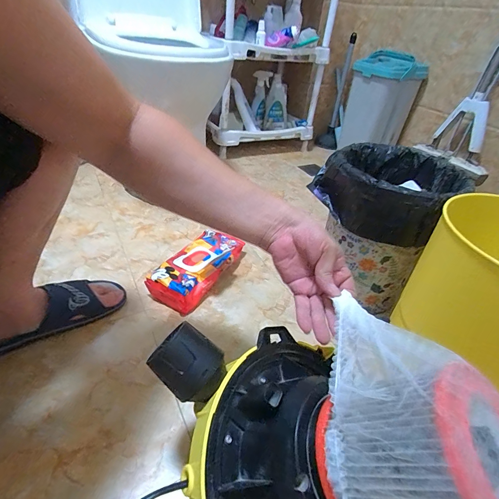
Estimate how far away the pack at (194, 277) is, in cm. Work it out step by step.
Edges: (221, 233), (161, 304)
Physical size ~ 20.7 cm
Apparent size = sqrt((221 - 161)**2 + (304 - 233)**2) = 93 px
Focal length ~ 310 px
Distance from the camera = focal length * physical size / apparent size = 310 * 20.7 / 93 = 69.0 cm
